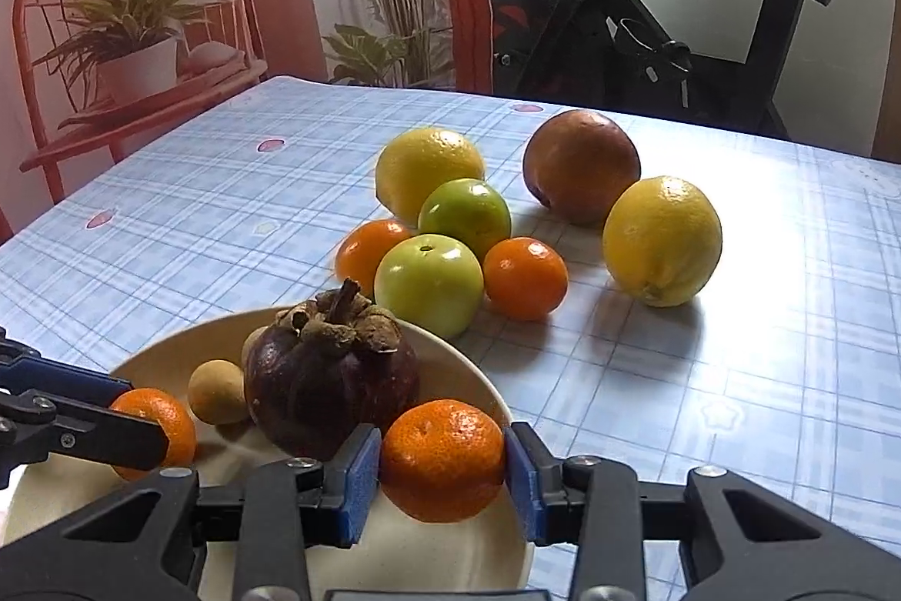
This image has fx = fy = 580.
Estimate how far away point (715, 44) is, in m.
1.171
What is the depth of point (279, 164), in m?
0.469
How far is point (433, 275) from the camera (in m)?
0.248
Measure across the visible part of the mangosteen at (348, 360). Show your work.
Real size: about 5.9 cm
Endpoints: (251, 417), (401, 329)
Size in the image = sqrt((401 - 251)^2 + (417 - 329)^2) = 174 px
